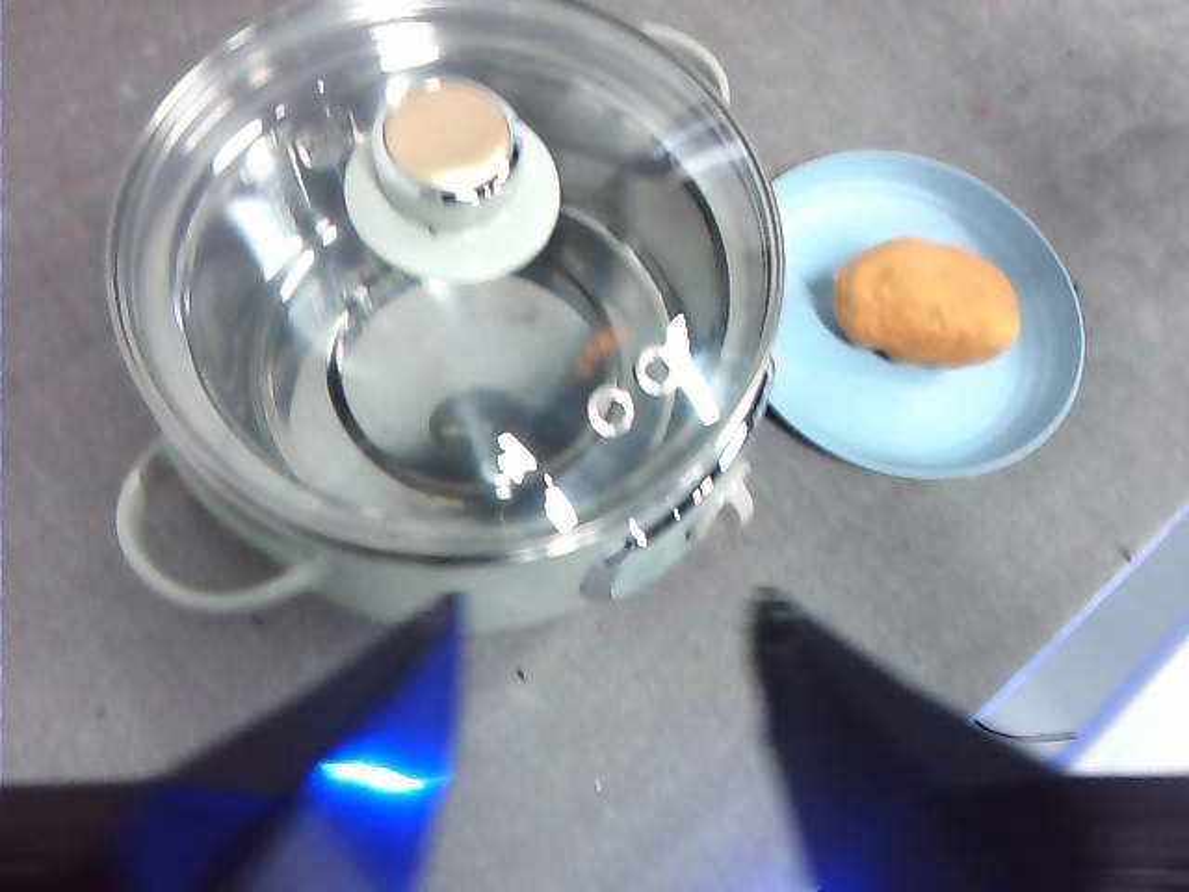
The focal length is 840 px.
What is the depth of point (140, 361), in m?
0.285
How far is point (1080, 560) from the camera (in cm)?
44.0
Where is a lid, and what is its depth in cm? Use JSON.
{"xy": [448, 259], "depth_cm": 27.3}
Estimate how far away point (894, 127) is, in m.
0.532
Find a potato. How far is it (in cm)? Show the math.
Pixel: (914, 298)
Endpoints: (835, 301), (1017, 301)
Apparent size = 1017 - 835 = 182 px
Physical size ≈ 8.9 cm
Depth = focal length * physical size / apparent size = 840 * 8.9 / 182 = 41.1 cm
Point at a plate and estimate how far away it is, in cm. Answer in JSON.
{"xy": [926, 422], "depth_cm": 45.6}
